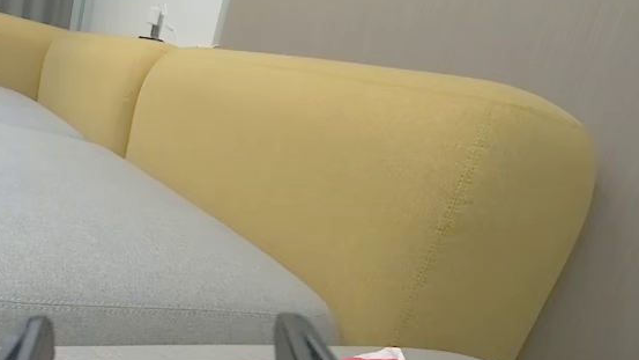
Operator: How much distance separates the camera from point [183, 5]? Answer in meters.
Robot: 2.142
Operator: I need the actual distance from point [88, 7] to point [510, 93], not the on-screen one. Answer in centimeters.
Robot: 273.5
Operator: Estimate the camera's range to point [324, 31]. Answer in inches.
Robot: 61.0
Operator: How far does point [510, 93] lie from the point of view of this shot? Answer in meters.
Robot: 0.881
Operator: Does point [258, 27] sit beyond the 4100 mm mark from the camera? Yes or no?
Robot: no
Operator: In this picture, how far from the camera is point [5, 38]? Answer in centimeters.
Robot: 235.9
